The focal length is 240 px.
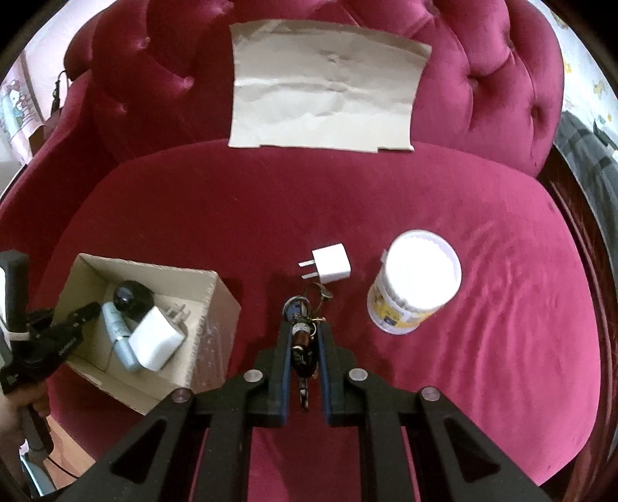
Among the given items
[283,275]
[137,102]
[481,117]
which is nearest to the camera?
[283,275]

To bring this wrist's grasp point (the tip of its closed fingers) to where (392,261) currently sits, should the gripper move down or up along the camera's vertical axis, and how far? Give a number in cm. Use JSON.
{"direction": "up", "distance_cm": 4.1}

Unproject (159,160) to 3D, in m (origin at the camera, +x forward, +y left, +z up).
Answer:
(0.379, 0.293, 0.218)

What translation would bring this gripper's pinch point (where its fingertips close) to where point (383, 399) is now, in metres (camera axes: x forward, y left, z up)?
(-0.064, -0.024, -0.006)

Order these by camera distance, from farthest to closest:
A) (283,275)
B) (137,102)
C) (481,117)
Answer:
(137,102)
(481,117)
(283,275)

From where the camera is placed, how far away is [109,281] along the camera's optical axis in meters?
0.232

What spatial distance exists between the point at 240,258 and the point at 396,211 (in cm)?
19.1

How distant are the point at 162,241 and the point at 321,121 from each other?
0.997 feet

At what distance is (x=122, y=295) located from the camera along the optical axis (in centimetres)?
18.9

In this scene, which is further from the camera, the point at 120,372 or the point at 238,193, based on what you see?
the point at 238,193

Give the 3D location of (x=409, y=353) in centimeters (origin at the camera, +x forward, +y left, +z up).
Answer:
(19.3, -9.6, -7.8)

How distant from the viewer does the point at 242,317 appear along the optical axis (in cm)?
21.8

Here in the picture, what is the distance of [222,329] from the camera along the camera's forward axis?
0.180 meters

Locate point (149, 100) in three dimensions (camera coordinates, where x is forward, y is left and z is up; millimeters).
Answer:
(322, 324, 350)

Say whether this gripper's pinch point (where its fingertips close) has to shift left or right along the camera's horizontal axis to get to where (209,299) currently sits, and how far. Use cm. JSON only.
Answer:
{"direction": "left", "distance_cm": 6.7}

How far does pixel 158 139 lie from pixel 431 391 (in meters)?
0.587

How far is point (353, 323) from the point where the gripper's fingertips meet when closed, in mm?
94

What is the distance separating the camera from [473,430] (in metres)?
0.045

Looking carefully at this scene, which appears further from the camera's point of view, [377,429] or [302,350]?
[302,350]

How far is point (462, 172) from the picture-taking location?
0.306 meters

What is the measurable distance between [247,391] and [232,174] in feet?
1.042

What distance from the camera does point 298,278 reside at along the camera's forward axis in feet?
0.769

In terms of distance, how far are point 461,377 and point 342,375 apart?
18.0 centimetres

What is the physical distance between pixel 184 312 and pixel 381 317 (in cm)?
19.0

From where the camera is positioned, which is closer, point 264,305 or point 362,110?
point 264,305

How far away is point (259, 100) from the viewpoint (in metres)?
0.321

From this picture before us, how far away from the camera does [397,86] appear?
28.5 centimetres
